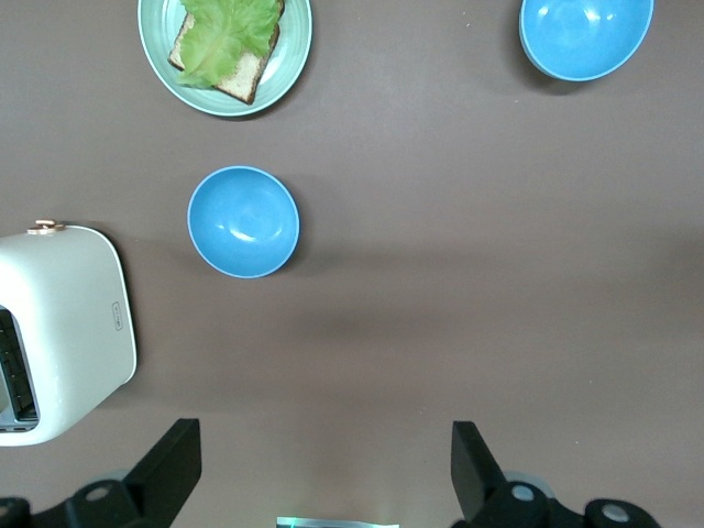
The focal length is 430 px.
Input: What margin of depth does the point at (667, 274) have over the point at (193, 426)?
Output: About 41.3 centimetres
Input: What margin of depth does the point at (545, 416) have over the point at (602, 505)?
Output: About 51.4 centimetres
Input: What's the depth to the point at (459, 431)?
Output: About 14.1 centimetres
Input: The point at (652, 244) — depth?
Output: About 54.9 centimetres
